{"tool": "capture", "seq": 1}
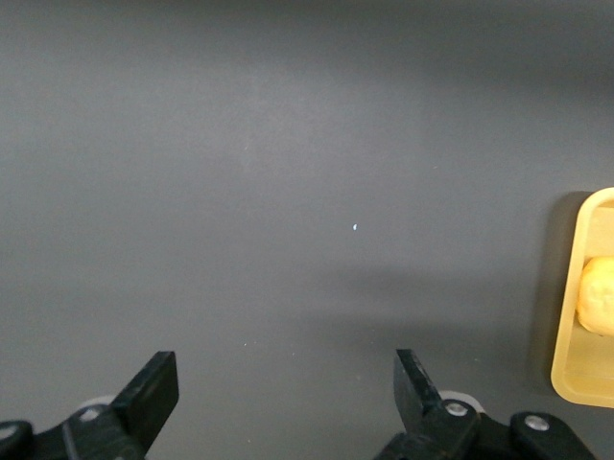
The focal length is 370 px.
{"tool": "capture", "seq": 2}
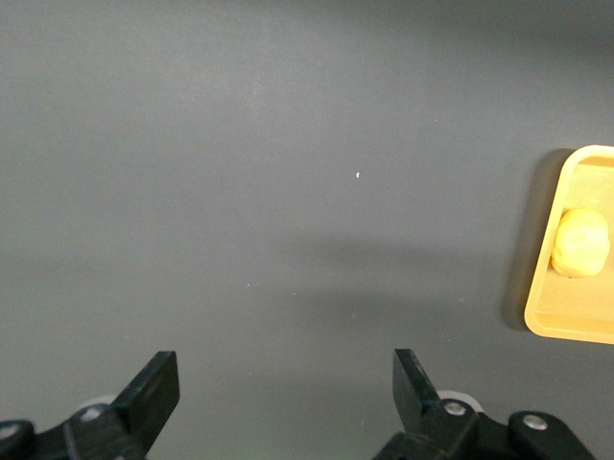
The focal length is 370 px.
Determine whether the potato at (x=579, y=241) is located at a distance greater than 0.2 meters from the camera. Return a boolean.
True
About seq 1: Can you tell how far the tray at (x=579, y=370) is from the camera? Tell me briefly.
Roughly 0.470 meters from the viewpoint.
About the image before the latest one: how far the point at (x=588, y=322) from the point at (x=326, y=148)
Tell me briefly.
approx 0.369 meters
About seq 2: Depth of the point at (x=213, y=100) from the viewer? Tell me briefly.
Roughly 0.483 meters from the viewpoint.
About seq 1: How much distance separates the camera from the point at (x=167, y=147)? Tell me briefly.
Close to 0.484 meters.
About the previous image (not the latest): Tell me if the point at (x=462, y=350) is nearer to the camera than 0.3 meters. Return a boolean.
False
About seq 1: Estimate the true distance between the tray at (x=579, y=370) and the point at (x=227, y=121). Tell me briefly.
Approximately 0.550 meters.
